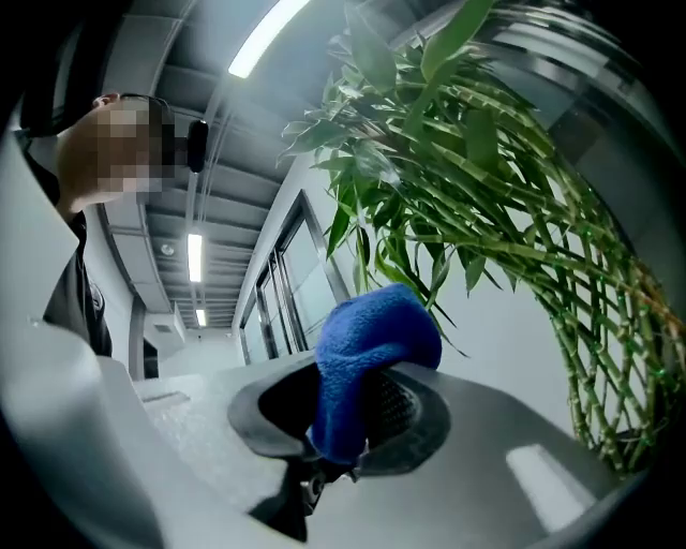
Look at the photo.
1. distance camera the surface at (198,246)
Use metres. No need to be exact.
1.9 m
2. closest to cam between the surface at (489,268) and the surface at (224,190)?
the surface at (489,268)
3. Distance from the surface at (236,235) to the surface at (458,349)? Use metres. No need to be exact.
3.1 m
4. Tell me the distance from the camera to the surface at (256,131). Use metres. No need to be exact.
1.4 m
